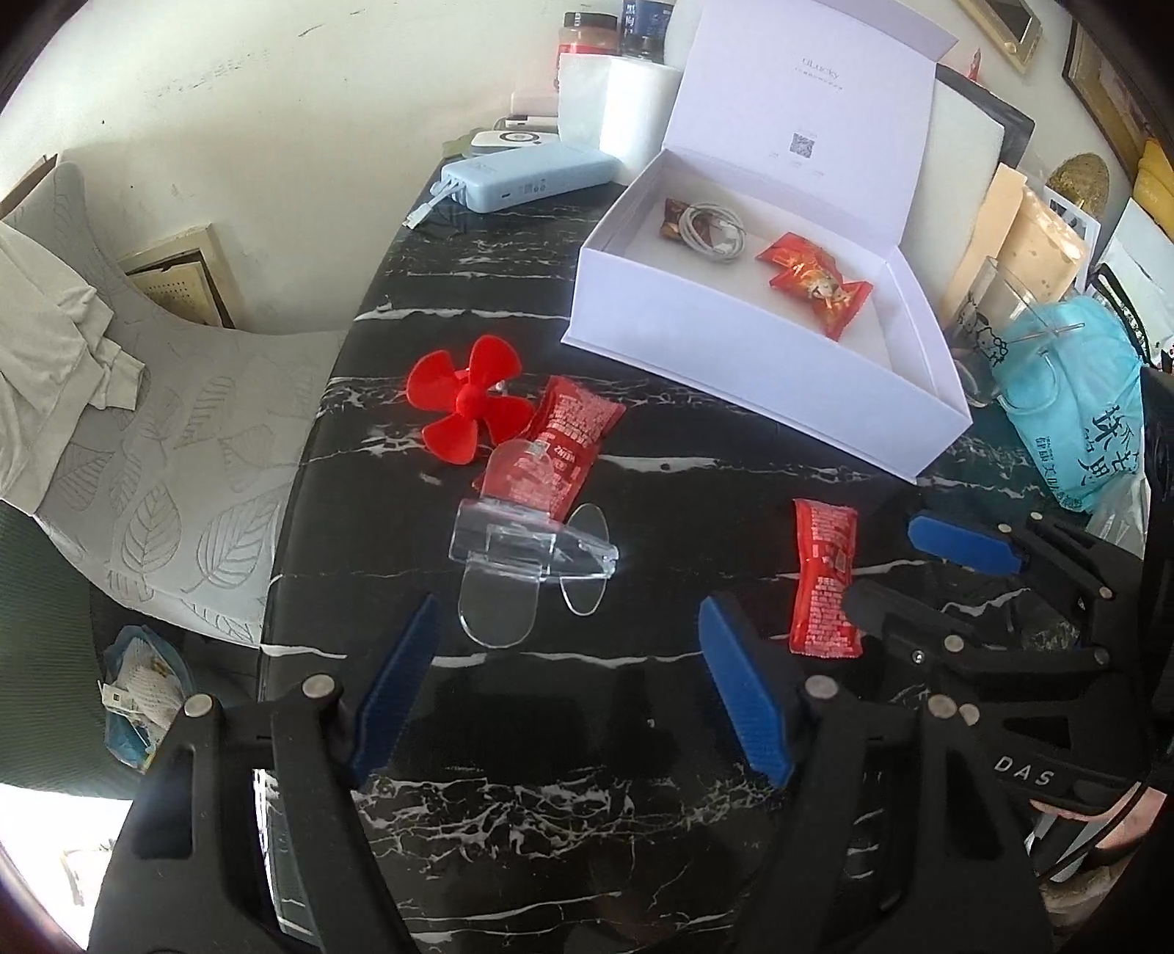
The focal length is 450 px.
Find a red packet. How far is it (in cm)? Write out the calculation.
Position in the image: (560, 450)
Edge pixels: (522, 433), (589, 470)
Apparent span = √((589 − 522)² + (470 − 433)²) = 77 px
Actual span ≈ 3.2 cm
Depth = focal length × actual span ÷ apparent span = 450 × 3.2 ÷ 77 = 18.7 cm
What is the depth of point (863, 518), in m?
0.197
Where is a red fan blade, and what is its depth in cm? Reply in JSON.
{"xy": [469, 407], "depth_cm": 17.7}
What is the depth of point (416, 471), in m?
0.185
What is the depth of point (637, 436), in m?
0.206
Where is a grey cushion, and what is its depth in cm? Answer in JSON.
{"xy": [185, 470], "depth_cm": 44.5}
